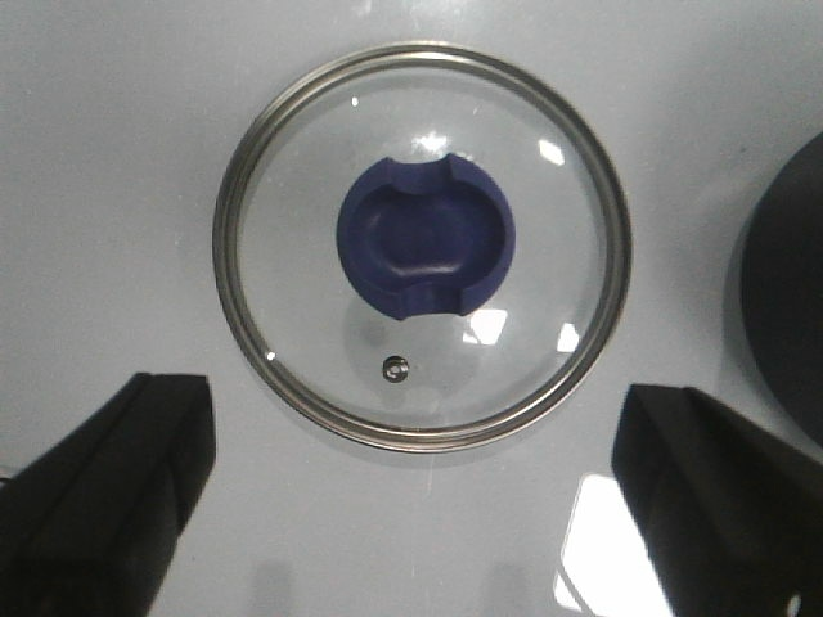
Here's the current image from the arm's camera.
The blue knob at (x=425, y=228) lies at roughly 22 cm from the camera.
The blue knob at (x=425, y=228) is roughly 6 cm across.
